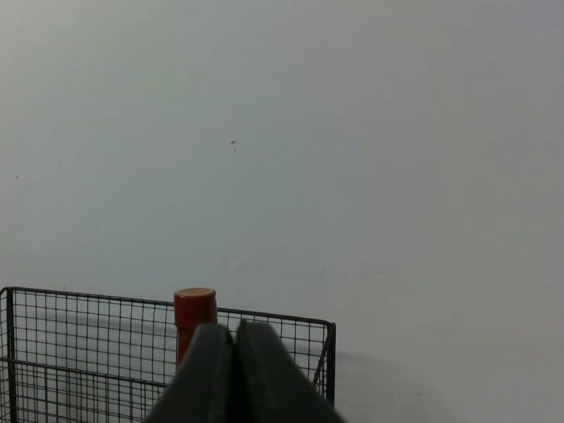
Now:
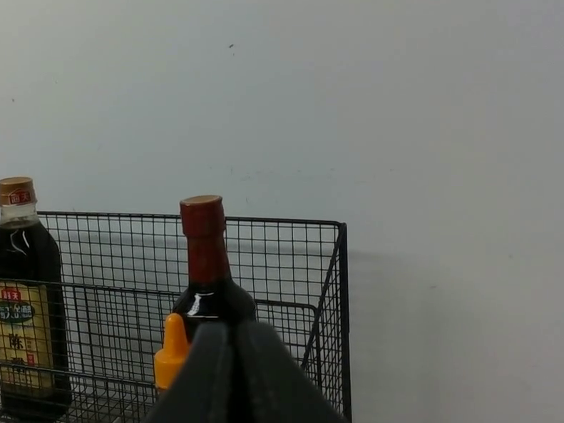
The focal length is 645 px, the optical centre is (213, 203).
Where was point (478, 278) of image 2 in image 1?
[464, 389]
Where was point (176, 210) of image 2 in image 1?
[168, 298]
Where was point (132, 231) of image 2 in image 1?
[122, 315]
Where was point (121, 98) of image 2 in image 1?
[122, 184]
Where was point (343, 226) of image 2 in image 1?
[332, 326]
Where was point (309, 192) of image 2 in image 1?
[300, 290]
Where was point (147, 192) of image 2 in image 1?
[139, 277]
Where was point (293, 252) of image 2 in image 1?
hidden
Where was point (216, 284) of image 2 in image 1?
hidden
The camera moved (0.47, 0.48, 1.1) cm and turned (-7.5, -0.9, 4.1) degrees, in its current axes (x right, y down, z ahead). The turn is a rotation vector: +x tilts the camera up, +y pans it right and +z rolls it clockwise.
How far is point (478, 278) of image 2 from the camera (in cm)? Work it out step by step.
Match in image 1: (464, 389)
Lens distortion: small
Without the rotation = (464, 389) rotated by (7.5, 0.9, -4.1) degrees = (478, 283)
Shift in y = 283 - 278 = 5 px, too small to triangulate
Estimated depth: about 56.8 cm
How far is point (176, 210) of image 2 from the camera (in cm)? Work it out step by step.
Match in image 1: (168, 298)
Lens distortion: small
Without the rotation = (168, 298) rotated by (7.5, 0.9, -4.1) degrees = (182, 215)
Shift in x = 182 - 176 = 6 px, too small to triangulate
Estimated depth: about 66.7 cm
